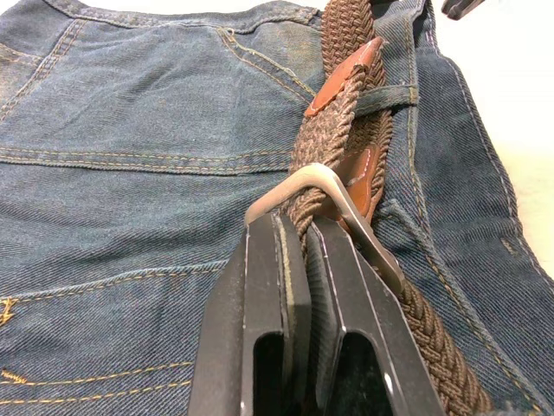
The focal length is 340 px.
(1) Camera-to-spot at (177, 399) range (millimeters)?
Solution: 107 mm
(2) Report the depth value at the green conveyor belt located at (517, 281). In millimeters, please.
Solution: green conveyor belt not found
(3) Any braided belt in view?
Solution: yes
